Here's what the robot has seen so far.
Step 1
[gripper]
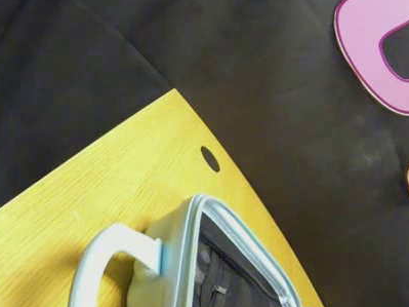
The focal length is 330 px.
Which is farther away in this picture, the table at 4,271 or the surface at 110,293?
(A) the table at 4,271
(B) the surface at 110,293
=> (B)
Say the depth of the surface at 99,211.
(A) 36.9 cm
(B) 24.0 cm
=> (B)
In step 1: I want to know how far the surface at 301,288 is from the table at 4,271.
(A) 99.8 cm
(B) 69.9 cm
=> (B)
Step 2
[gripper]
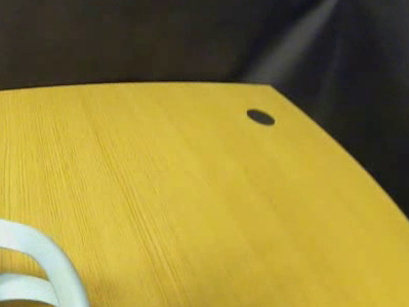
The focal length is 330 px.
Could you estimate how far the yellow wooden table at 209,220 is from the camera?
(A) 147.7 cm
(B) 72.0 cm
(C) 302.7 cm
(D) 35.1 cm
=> (D)
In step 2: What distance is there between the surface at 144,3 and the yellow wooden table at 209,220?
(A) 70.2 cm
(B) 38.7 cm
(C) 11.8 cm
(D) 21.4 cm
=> (B)
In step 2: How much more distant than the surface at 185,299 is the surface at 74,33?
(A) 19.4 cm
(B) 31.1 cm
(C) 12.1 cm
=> (A)
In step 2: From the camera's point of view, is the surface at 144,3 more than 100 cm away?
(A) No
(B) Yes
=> (A)
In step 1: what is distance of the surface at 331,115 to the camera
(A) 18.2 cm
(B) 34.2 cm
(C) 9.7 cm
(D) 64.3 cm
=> (D)
